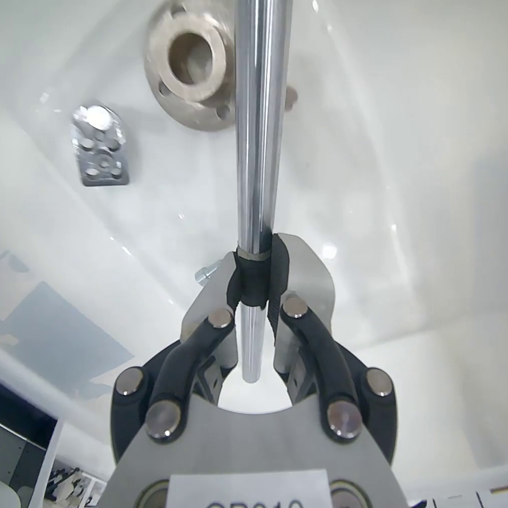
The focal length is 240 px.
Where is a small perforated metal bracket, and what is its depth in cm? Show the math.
Pixel: (100, 147)
Endpoints: (96, 104), (103, 186)
Size in pixels = sqrt((103 - 96)^2 + (186 - 104)^2) = 82 px
Physical size: about 4.4 cm
Depth = focal length * physical size / size in pixels = 240 * 4.4 / 82 = 12.9 cm
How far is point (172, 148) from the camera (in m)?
0.139
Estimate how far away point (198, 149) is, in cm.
13.8
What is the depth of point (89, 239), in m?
0.176
